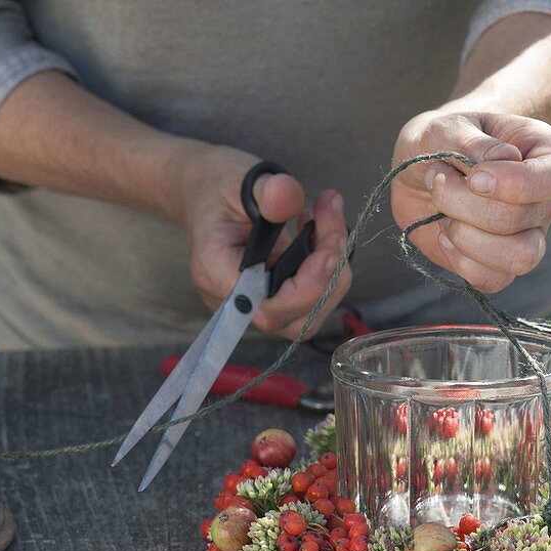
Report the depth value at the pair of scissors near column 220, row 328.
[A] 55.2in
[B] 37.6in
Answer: B
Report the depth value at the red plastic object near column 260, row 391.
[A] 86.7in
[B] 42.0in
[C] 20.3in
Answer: B
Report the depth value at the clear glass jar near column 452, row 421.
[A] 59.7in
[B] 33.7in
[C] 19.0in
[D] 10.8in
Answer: B
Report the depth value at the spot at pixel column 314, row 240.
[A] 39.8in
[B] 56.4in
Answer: A
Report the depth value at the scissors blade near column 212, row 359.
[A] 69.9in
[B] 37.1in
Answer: B
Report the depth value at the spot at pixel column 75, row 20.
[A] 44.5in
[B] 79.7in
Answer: A
